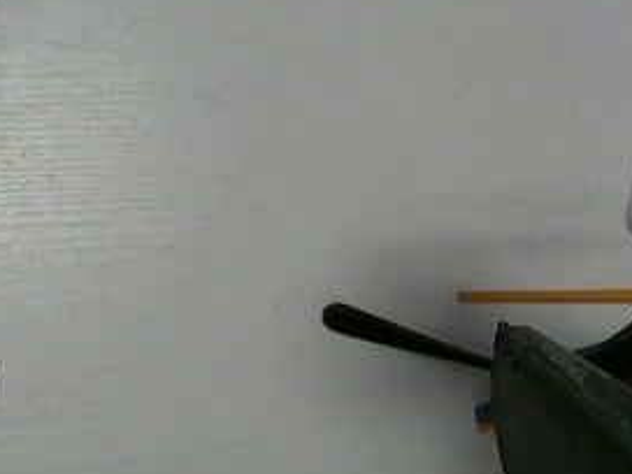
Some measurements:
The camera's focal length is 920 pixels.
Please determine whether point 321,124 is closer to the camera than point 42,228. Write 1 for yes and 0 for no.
0
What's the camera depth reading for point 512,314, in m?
0.406m
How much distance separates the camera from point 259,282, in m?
0.342m
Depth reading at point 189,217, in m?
0.330m
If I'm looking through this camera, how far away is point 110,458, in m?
0.304m
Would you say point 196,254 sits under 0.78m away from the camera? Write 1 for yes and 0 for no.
1
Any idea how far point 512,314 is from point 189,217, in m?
0.158m
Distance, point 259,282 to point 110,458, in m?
0.084m
